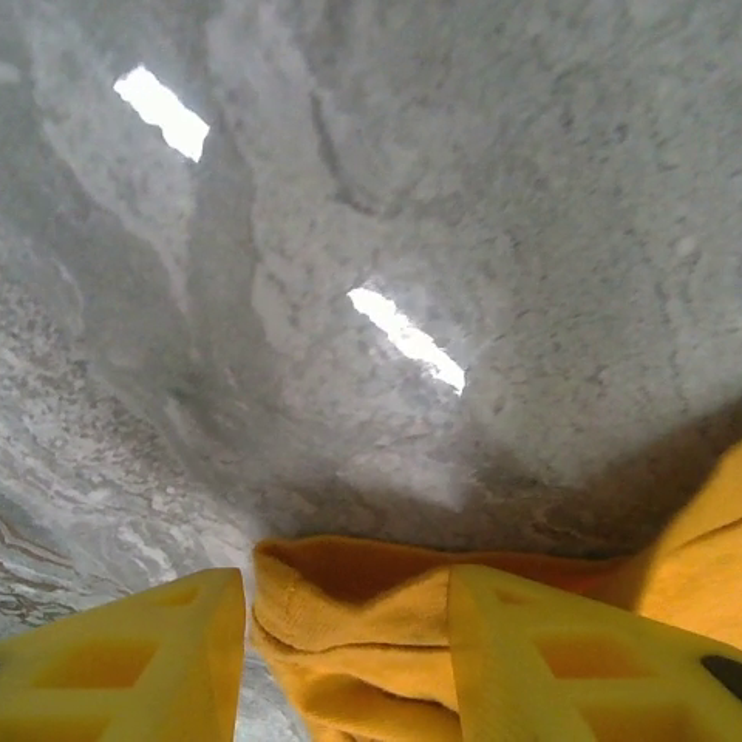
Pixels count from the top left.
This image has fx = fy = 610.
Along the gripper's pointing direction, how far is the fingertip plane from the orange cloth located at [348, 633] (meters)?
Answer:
0.006
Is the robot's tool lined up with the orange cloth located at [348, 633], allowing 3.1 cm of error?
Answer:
Yep.
